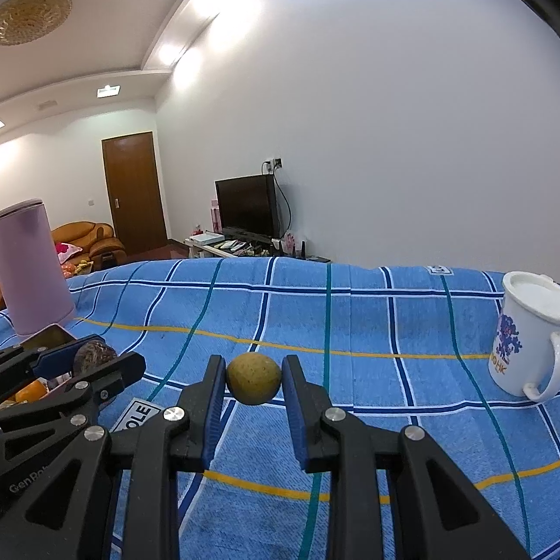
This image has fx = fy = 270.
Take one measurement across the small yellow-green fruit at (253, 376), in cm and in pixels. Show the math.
Physical span ≈ 2.4 cm
Edge pixels: (253, 352), (253, 405)
Span in pixels = 405 - 352 = 53 px
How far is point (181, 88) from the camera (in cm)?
251.4
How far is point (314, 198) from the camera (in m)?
1.54
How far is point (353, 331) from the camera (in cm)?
28.1
